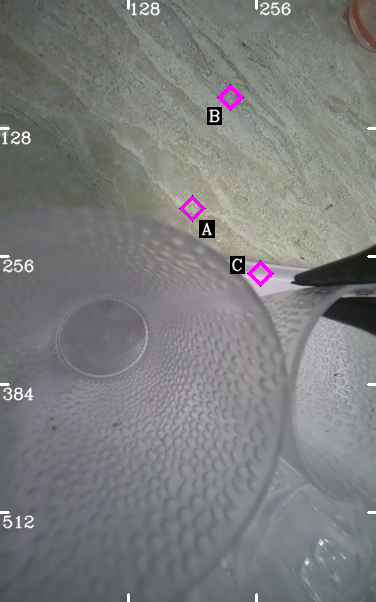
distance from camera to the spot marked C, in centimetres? 16.5
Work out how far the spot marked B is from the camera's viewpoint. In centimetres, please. 16.9
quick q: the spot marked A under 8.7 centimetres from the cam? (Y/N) N
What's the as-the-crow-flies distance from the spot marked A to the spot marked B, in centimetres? 10.0
